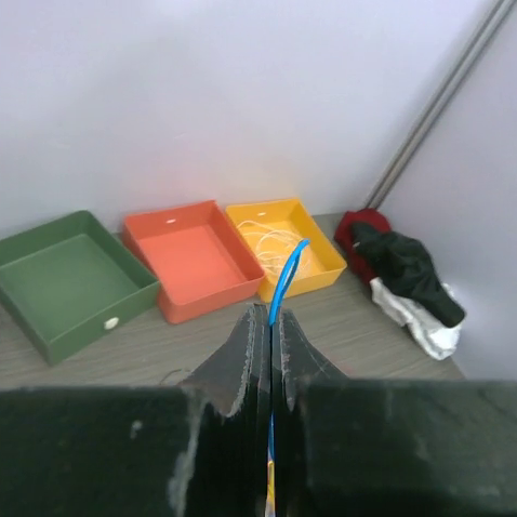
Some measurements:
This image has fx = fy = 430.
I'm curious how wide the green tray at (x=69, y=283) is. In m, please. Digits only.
0.192
